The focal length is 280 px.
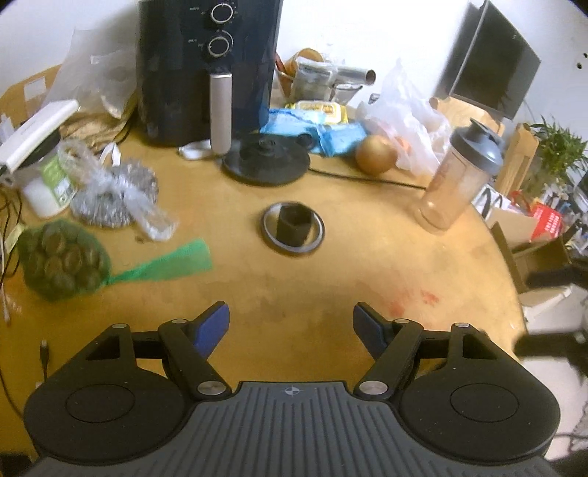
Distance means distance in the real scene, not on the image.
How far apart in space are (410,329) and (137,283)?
0.248m

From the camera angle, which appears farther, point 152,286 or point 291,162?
point 291,162

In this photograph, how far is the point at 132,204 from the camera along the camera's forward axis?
27.4cm

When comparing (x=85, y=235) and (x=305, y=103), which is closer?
(x=85, y=235)

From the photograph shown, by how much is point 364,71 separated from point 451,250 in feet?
1.118

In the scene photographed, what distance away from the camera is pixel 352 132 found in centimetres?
45.9

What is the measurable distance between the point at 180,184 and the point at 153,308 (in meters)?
0.188

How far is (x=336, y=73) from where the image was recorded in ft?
1.403

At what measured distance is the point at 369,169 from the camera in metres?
0.429

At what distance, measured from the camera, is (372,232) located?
36.3 centimetres

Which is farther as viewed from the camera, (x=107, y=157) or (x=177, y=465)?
(x=107, y=157)

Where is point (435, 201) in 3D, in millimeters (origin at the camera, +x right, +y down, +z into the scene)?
(209, -77, 364)

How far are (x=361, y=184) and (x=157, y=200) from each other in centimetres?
30.8

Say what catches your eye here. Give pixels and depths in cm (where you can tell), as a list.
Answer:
- round wooden table (330,278): 30.5 cm
- dark air fryer (210,70): 29.9 cm
- orange-brown round fruit (376,154): 40.8 cm
- small black cup (293,226)
- clear shaker bottle (459,176)

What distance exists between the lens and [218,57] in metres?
0.288

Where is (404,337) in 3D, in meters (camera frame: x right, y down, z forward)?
(0.039, 0.030, 0.088)

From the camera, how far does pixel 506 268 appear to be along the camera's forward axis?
1.277 ft

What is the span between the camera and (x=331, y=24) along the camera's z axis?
542 mm
